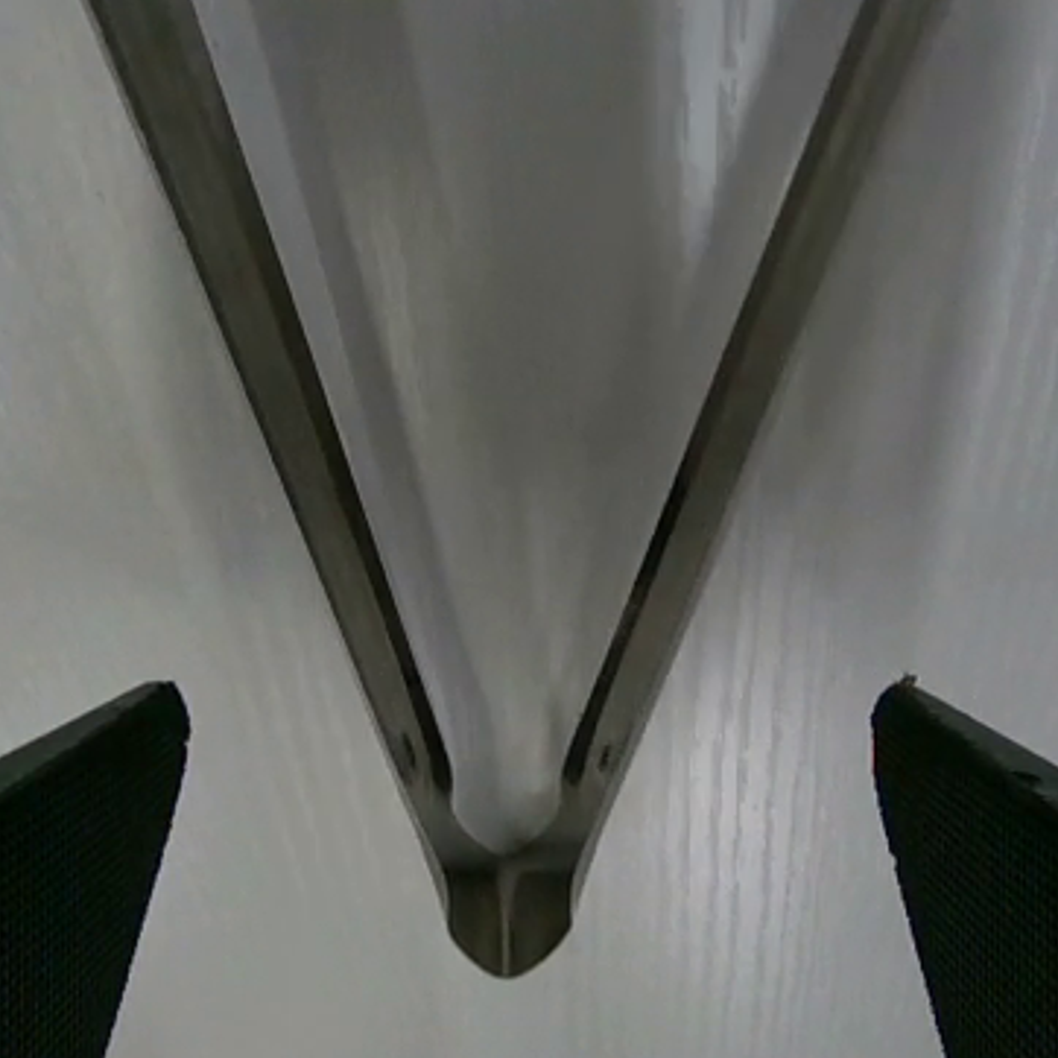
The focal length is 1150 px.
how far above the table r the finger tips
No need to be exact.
roughly 2 centimeters
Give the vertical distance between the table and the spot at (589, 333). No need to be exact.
roughly 0 centimeters
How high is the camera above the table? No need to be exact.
roughly 13 centimeters
